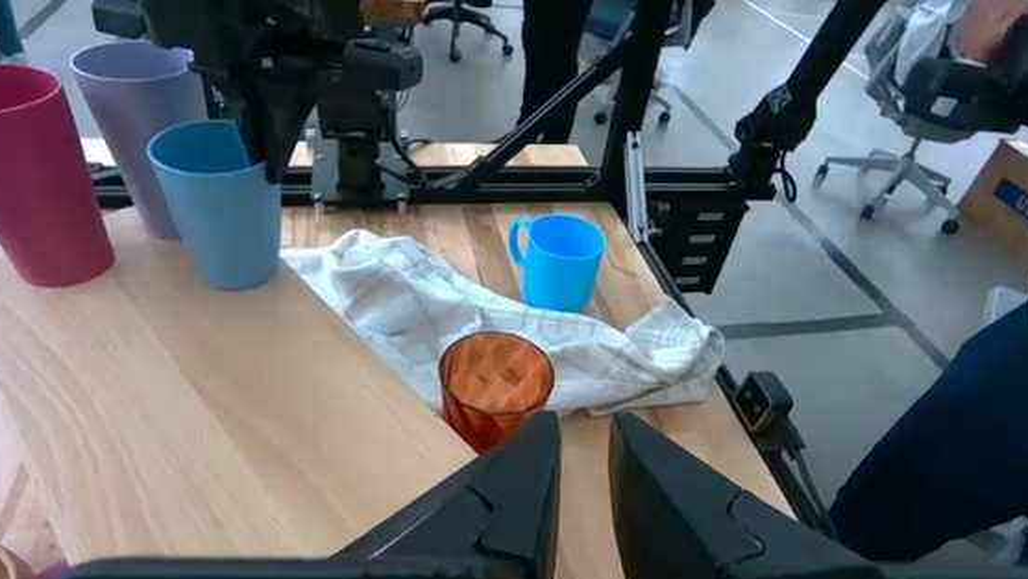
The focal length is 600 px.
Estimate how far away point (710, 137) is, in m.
3.186
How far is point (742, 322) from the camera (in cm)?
210.6
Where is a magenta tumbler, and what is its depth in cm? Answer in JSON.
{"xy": [26, 169], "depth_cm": 36.5}
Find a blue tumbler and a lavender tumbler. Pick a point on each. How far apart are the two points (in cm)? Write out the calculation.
Blue tumbler: at (222, 200), depth ≈ 38.8 cm
Lavender tumbler: at (137, 111), depth ≈ 40.0 cm
Gap in the image plane ≈ 9.0 cm
Depth gap = 40.0 − 38.8 = 1.2 cm
Distance = √(gap in the image plane² + depth gap²) = √(9.0² + 1.2²) = 9.1 cm
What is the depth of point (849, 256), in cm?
255.1
